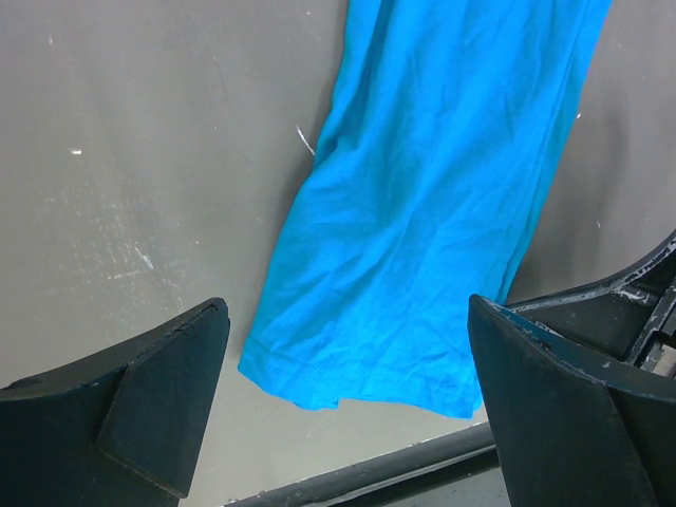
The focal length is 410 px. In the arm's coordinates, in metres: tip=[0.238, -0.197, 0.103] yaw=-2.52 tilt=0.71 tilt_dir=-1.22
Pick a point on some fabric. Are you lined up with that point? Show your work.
Fabric: pixel (414, 216)
Going straight down, the gripper lands at: (318, 266)
Gap right in the picture ≈ 0.055 m
Gap up in the picture ≈ 0.024 m
Picture right, in the arm's axes = (cos(yaw), sin(yaw)) = (cos(-2.52), sin(-2.52)) = (-0.813, -0.582)
Picture up, in the arm's axes = (-sin(yaw), cos(yaw)) = (0.582, -0.813)
Move = gap right * picture right + gap up * picture up = 0.055 * (-0.813, -0.582) + 0.024 * (0.582, -0.813) = (-0.031, -0.052) m
New position = tip + move = (0.238, -0.197) + (-0.031, -0.052) = (0.207, -0.249) m
Distance to move = sqrt((-0.031)^2 + (-0.052)^2) = 0.061 m
Lined up (within 0.02 m)? 0.061 >= 0.02, so no
